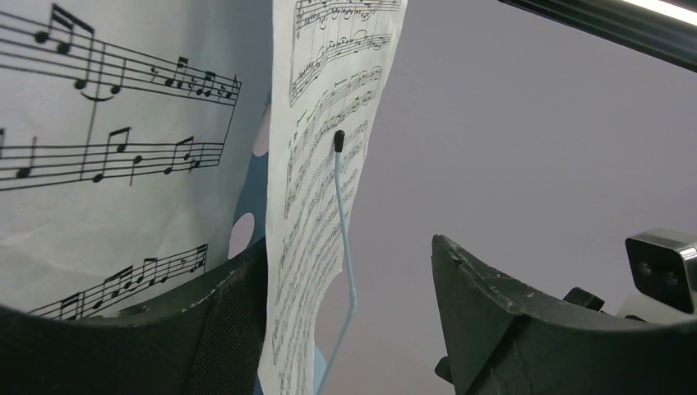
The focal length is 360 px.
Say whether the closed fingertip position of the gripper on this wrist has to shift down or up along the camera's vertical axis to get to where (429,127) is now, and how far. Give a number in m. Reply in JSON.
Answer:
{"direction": "up", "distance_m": 0.148}

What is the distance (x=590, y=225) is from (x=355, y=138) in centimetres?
51.9

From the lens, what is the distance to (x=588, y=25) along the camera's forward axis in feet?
1.841

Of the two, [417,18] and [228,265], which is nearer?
[228,265]

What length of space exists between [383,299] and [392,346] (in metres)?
0.095

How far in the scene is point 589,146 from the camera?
57.6 cm

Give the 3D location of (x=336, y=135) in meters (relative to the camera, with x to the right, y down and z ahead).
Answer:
(-0.011, -0.037, 0.211)

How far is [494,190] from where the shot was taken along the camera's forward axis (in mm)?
624

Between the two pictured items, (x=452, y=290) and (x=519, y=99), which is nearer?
(x=452, y=290)

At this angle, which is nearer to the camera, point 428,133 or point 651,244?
point 651,244

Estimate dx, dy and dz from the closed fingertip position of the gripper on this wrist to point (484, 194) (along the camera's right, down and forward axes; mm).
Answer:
(231, -25, 481)

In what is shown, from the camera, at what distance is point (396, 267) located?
0.689 m

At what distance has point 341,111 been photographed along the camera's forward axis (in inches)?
8.06

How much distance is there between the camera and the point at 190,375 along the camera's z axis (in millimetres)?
71

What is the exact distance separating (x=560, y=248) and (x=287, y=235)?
1.955ft

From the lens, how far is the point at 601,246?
581mm

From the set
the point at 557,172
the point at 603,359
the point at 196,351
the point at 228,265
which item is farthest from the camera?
the point at 557,172

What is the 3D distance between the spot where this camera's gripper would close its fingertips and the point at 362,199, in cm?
54.9

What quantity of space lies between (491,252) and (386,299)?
21.9 cm

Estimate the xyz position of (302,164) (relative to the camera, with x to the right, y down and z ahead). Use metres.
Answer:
(-0.022, -0.014, 0.149)

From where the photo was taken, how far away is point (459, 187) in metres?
0.641

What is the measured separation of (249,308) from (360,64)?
0.155 meters

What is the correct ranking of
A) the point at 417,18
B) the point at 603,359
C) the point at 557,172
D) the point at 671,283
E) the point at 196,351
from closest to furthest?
the point at 603,359 < the point at 196,351 < the point at 671,283 < the point at 557,172 < the point at 417,18

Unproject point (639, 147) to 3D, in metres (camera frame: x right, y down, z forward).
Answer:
(0.452, -0.079, 0.556)

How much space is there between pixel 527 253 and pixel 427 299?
0.198m

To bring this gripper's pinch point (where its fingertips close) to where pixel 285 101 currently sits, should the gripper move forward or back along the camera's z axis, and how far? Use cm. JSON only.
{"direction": "back", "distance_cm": 3.4}

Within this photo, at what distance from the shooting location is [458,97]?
24.83 inches
